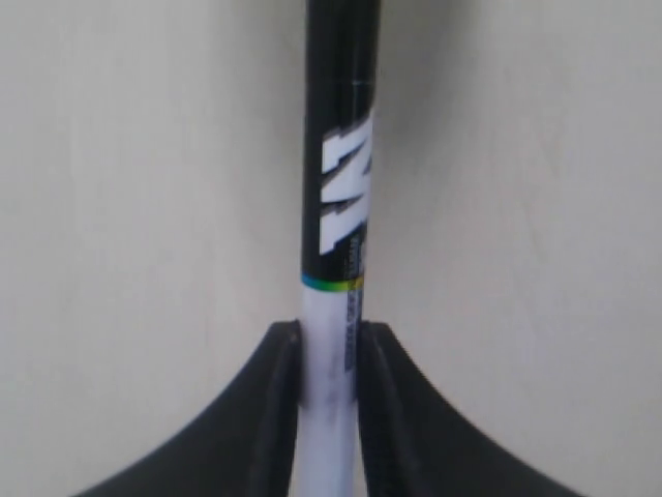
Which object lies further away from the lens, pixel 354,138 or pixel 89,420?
Pixel 89,420.
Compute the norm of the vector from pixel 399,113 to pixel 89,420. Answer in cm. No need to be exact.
16cm.
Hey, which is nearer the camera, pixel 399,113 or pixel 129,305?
Pixel 399,113.
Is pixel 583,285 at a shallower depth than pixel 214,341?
Yep.
